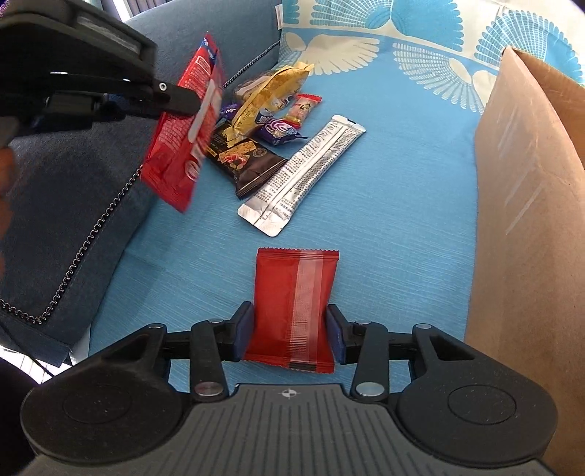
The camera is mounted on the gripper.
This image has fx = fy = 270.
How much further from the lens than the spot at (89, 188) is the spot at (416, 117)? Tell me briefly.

Roughly 3.9 in farther from the camera.

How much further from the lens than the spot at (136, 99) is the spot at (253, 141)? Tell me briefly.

Roughly 5.8 in farther from the camera.

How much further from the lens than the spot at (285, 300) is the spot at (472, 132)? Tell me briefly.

Roughly 4.7 in farther from the camera.

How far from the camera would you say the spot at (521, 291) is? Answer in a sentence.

It's roughly 3.9 in from the lens.

